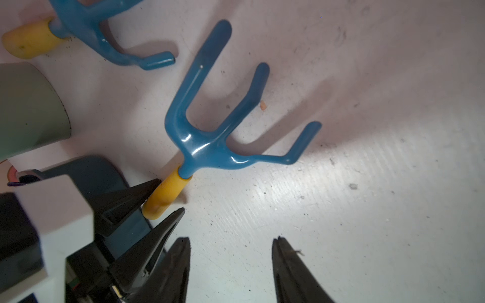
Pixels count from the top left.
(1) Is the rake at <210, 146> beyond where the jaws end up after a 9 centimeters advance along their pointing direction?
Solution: No.
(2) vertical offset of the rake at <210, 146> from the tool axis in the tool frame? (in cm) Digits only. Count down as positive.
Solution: -3.3
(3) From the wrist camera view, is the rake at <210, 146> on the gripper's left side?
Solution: Yes.
